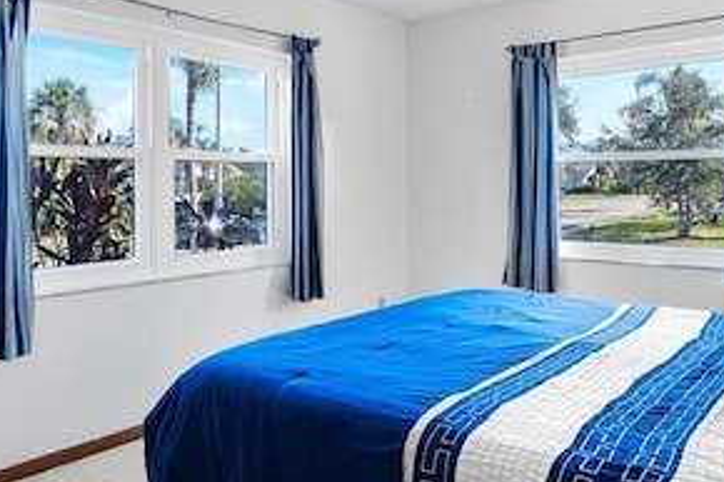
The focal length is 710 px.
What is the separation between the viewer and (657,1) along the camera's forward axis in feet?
13.9

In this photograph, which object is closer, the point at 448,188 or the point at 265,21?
the point at 265,21

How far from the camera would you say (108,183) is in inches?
140

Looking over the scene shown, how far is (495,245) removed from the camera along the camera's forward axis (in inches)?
198

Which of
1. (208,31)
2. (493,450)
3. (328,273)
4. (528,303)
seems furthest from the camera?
(328,273)

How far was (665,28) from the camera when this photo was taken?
4208mm

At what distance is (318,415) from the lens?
196cm

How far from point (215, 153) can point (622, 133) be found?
2523 millimetres

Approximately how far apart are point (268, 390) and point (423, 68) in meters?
3.70

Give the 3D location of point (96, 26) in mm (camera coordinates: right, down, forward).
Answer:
(-1313, -1058, 3367)

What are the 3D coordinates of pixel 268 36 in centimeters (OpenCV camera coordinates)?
(-58, -126, 425)

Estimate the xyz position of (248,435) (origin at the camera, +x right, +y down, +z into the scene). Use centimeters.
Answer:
(-33, 55, 209)

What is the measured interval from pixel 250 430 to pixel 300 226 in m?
2.40

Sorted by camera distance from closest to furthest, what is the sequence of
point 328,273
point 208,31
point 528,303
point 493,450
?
point 493,450 → point 528,303 → point 208,31 → point 328,273

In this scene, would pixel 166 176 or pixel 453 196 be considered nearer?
pixel 166 176

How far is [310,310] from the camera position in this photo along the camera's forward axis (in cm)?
466

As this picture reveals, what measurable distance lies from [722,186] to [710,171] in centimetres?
11

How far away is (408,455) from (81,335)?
215 cm

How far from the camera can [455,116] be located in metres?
5.12

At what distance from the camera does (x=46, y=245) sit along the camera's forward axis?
3.32 m

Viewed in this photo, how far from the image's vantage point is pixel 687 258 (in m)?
4.30

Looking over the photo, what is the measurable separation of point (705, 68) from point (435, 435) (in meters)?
3.37

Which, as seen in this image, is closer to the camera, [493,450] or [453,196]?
[493,450]
